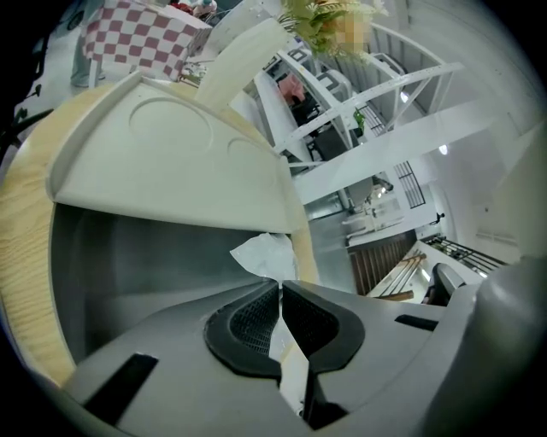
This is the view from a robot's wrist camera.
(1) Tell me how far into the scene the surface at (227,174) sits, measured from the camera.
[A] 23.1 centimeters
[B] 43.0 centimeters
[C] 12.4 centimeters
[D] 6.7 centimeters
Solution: [C]
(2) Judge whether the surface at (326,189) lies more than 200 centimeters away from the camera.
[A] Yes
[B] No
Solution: [B]
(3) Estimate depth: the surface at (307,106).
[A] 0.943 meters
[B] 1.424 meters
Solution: [B]
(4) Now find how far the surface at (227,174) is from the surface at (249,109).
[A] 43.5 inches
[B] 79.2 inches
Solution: [B]
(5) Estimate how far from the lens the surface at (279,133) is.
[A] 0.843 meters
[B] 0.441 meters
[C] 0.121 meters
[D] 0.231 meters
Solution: [A]
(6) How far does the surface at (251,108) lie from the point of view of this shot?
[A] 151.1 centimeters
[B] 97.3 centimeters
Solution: [A]
